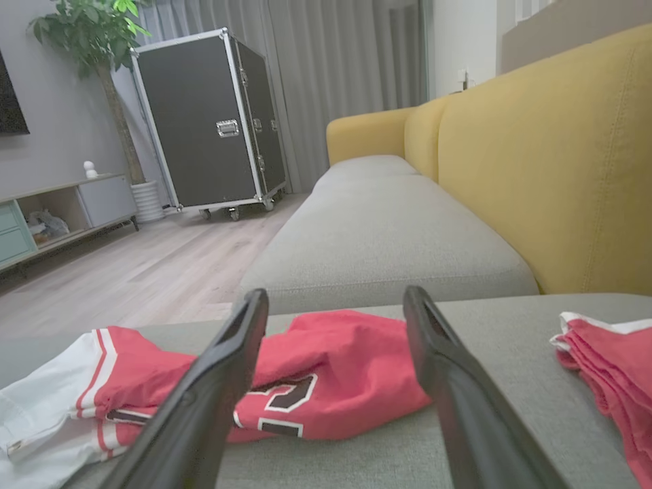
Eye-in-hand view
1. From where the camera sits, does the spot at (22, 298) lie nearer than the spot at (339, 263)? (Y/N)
N
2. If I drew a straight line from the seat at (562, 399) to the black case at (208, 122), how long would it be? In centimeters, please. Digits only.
266.4
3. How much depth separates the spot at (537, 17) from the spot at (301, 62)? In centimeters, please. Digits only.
212.6
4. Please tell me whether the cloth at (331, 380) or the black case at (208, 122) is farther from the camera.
black case
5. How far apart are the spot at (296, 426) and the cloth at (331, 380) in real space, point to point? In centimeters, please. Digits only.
4.1
